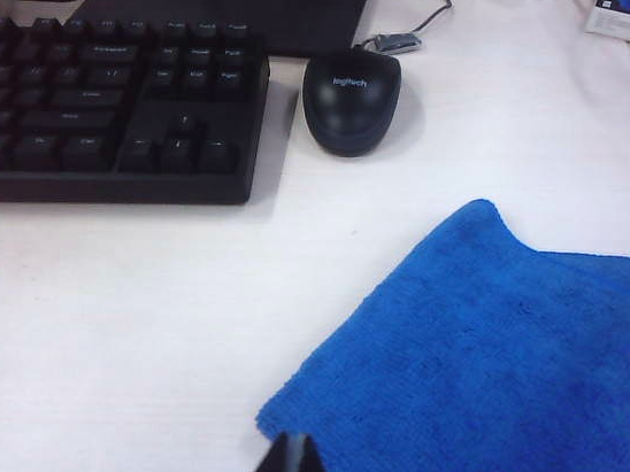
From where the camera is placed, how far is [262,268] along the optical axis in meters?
0.257

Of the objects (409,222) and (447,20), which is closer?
(409,222)

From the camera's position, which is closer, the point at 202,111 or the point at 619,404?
the point at 619,404

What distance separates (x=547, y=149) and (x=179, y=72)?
231mm

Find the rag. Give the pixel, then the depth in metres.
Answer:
[507,368], 0.196 metres

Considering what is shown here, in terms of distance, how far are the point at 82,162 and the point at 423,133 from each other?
20.0cm

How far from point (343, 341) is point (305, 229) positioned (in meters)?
0.086

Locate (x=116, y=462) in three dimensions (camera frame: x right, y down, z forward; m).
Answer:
(-0.071, 0.082, 0.194)

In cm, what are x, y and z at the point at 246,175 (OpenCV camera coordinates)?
(-3.6, -3.2, 27.7)

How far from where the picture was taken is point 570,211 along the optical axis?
0.283m

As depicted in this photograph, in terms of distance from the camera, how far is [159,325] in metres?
0.235

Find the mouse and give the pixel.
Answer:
(351, 98)

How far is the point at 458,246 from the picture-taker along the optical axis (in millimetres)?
232

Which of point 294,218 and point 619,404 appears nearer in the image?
point 619,404

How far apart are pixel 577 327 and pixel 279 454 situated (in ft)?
0.524

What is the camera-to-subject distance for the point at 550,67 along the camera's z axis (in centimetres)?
39.5

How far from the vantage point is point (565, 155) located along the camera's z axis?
0.317 metres

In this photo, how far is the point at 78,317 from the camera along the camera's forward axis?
0.238m

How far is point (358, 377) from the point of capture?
19.3cm
